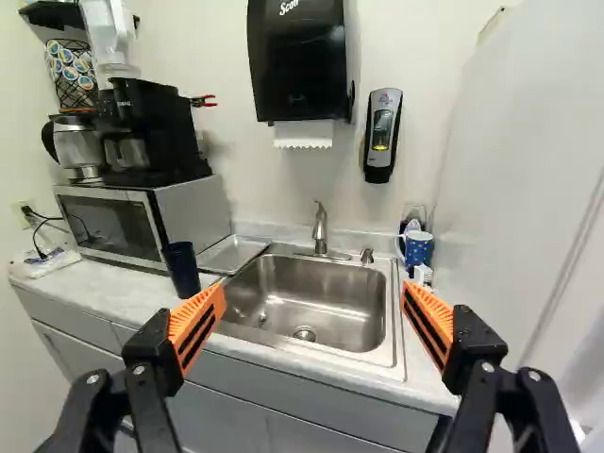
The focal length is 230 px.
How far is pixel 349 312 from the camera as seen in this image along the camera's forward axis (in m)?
0.89

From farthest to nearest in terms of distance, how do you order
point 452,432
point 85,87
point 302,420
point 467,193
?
point 85,87 → point 302,420 → point 467,193 → point 452,432

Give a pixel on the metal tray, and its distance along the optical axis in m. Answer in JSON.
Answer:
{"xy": [232, 256], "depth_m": 0.954}

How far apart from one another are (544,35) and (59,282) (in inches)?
54.19

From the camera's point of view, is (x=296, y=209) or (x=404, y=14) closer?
(x=404, y=14)

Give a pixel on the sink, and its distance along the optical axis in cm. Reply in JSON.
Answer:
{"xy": [320, 293], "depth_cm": 93.7}

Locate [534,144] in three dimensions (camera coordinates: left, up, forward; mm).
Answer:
(-284, 117, 278)

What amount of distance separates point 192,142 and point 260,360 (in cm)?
81.3

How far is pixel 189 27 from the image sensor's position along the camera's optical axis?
847 mm

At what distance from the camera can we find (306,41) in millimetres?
577

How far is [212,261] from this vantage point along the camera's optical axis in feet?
2.98

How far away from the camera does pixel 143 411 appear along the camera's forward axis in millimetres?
86

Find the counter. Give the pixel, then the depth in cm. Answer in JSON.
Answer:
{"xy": [112, 293], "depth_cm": 72.8}

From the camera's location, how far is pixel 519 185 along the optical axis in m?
0.30

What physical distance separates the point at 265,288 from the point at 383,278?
499 millimetres

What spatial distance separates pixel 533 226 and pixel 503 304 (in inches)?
4.63

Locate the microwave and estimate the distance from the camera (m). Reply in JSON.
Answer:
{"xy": [109, 226], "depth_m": 0.789}

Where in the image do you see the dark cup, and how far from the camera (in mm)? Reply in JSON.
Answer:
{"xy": [183, 271], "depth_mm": 650}

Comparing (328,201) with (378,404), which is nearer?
(378,404)

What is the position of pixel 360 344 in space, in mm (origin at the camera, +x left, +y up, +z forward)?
(-168, -371, 763)

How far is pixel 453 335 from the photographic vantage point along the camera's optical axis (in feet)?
0.39

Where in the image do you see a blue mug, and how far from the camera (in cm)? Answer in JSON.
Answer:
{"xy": [416, 249], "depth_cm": 75.6}

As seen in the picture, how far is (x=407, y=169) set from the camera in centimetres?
81.2
